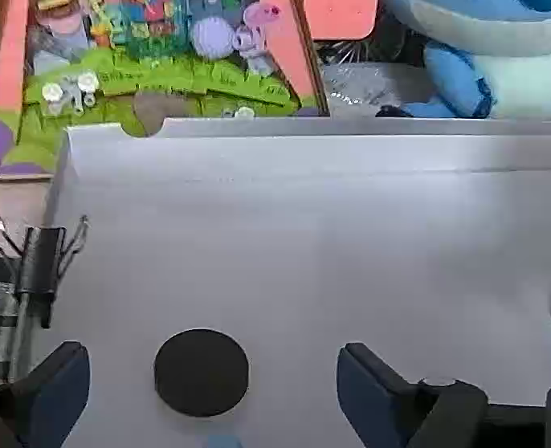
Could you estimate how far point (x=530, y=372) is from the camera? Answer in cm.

The camera is 22.6 centimetres from point (x=530, y=372).

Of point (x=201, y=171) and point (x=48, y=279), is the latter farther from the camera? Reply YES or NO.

NO.

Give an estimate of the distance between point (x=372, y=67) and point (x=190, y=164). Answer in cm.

That's roughly 15.9 centimetres.

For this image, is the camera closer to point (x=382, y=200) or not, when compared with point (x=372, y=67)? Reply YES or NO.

YES.

